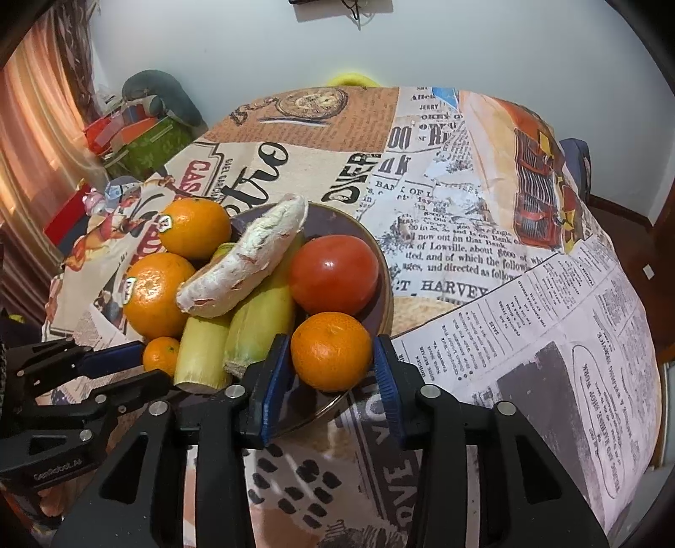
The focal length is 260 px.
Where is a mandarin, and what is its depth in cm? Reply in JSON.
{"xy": [331, 347], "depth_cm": 10.5}
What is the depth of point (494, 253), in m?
0.171
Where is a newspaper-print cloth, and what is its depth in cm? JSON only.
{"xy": [463, 187], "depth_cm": 23.6}
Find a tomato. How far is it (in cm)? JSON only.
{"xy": [333, 271], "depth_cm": 13.0}
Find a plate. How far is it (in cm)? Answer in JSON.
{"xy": [306, 404], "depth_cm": 12.1}
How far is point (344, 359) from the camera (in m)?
0.104
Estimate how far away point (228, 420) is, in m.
0.063
